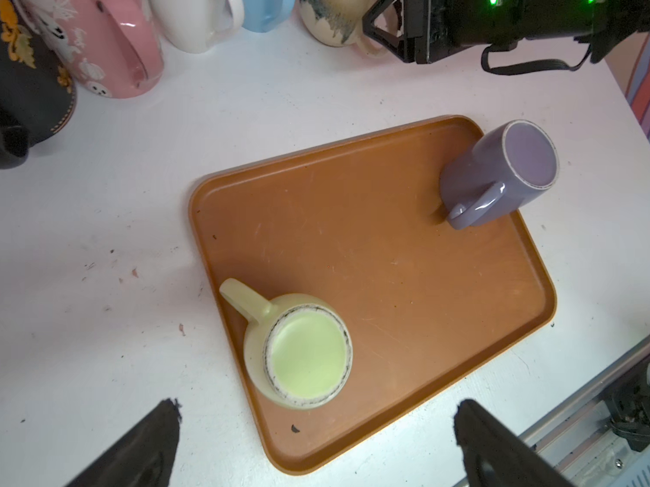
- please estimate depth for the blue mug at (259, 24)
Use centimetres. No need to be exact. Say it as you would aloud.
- thirty-three centimetres
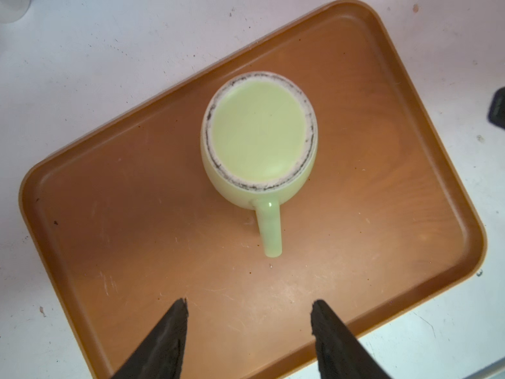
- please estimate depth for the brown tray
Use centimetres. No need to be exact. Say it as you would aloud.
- twenty-one centimetres
